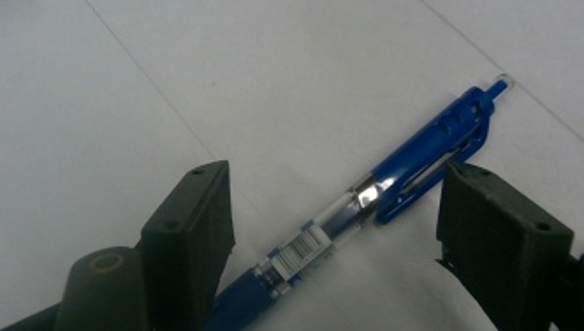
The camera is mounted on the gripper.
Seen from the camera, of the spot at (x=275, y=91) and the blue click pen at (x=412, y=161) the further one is the spot at (x=275, y=91).
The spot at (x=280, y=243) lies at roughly 115 mm from the camera.
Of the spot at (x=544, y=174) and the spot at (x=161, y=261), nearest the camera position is the spot at (x=161, y=261).
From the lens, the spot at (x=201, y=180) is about 86 mm away.
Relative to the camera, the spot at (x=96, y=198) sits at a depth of 123 mm.
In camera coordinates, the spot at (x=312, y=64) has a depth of 130 mm.
